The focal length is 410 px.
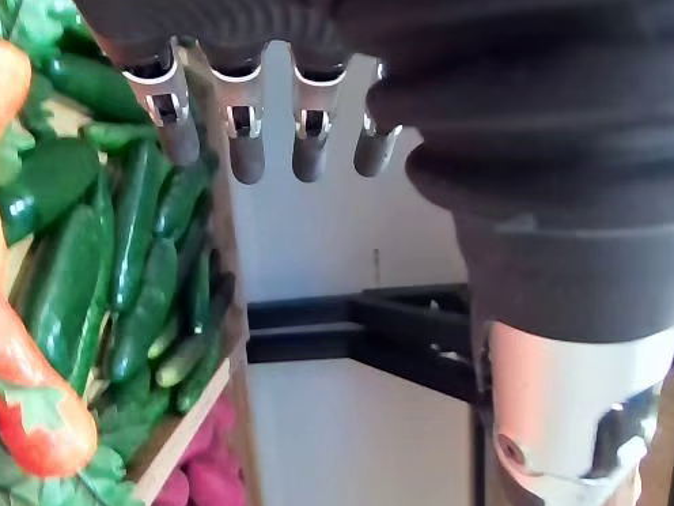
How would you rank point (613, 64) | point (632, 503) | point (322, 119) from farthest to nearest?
point (632, 503), point (322, 119), point (613, 64)

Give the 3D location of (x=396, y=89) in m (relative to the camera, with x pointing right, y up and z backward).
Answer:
(0.009, 0.025, -0.062)

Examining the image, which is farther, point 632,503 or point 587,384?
point 632,503

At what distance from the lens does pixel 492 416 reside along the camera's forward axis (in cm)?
8.4

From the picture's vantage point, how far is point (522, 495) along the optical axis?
0.093 meters

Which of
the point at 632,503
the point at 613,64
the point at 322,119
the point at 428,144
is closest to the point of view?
the point at 613,64

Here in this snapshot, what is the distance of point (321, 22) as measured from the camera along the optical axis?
0.068 meters

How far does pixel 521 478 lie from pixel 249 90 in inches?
5.44

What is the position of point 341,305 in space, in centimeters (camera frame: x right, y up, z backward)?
(0.7, -9.3, -73.7)

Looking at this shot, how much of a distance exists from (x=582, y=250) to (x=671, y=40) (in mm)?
26

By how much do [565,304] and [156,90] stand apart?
121 mm

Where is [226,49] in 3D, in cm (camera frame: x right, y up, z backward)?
(-3.0, 5.6, -11.0)

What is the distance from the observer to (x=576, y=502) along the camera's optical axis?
8.1cm

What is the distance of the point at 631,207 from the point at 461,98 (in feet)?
0.081

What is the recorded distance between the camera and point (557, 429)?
0.240 feet

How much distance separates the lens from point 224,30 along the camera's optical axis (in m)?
0.076

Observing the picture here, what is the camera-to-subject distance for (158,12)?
74mm

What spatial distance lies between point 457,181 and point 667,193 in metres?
0.025

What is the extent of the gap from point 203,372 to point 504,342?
1.389 feet

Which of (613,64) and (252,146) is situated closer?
(613,64)

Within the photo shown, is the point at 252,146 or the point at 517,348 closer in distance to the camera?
the point at 517,348

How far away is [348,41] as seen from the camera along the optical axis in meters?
0.066

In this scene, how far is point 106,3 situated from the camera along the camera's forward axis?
0.072 m
